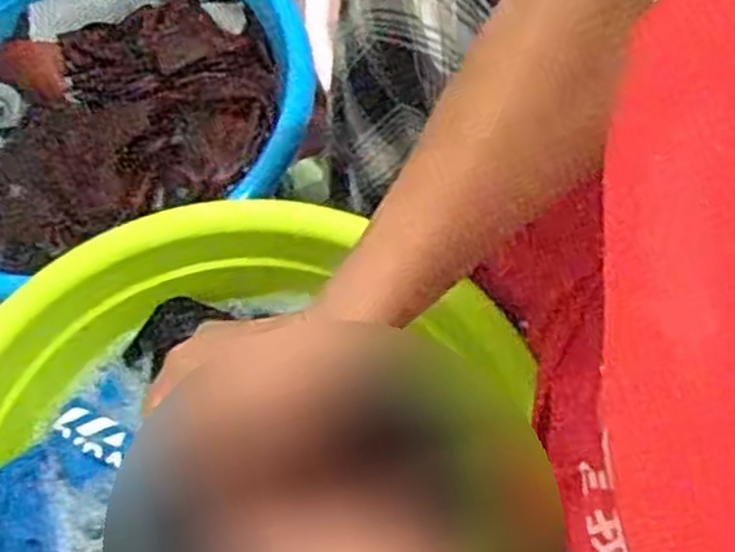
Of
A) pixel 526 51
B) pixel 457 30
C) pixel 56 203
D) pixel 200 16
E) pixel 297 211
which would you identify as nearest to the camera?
pixel 526 51

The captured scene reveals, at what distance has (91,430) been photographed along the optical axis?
22.64 inches

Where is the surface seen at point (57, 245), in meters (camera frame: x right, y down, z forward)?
(-0.280, -0.028, 0.764)

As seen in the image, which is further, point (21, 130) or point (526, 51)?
point (21, 130)

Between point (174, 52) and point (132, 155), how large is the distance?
12.5 centimetres

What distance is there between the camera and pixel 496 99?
0.362 m

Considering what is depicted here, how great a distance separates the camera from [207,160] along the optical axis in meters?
0.800

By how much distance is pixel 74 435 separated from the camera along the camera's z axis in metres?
0.575

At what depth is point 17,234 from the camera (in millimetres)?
766

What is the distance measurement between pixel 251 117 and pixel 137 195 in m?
0.131

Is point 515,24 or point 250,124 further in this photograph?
point 250,124

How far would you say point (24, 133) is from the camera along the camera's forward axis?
32.73 inches

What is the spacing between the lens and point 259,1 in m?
0.856

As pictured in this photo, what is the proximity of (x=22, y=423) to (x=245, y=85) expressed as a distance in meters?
0.396

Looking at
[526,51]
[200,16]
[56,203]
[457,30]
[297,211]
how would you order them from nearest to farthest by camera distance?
[526,51] < [457,30] < [297,211] < [56,203] < [200,16]

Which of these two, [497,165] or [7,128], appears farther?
[7,128]

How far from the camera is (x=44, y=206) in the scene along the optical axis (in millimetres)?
781

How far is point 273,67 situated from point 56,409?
0.412 m

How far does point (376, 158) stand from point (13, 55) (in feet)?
1.465

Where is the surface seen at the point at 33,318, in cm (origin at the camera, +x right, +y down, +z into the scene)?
(-21.5, 2.7, 54.3)

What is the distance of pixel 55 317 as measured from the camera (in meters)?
0.552

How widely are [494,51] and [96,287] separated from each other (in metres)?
0.320

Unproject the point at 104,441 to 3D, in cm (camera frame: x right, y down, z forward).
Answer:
(-17.8, 11.2, 57.4)
